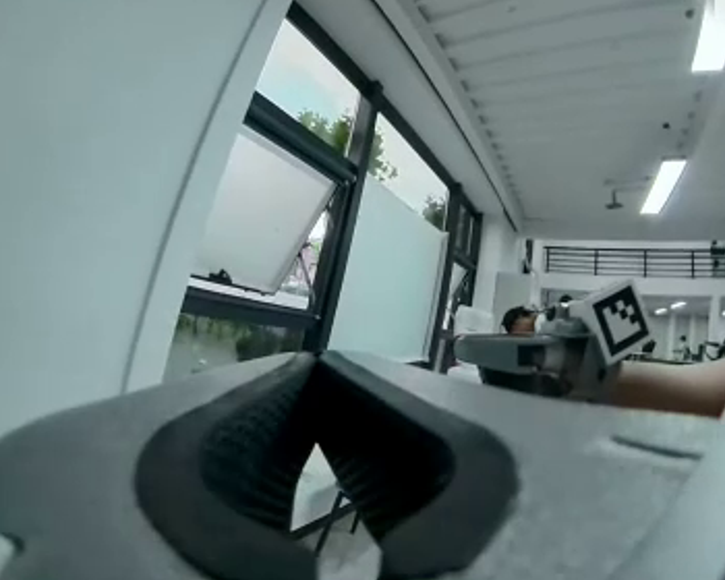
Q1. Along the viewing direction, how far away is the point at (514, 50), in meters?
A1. 1.55

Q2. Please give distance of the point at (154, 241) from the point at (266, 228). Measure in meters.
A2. 0.83

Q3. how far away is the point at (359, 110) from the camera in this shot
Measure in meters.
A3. 1.76

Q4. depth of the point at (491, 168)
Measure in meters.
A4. 2.88

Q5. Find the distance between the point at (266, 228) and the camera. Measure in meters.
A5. 1.49

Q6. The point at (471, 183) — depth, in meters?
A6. 3.12

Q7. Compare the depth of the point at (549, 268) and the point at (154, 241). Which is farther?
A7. point at (549, 268)

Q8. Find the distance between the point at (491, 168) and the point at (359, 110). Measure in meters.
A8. 1.73

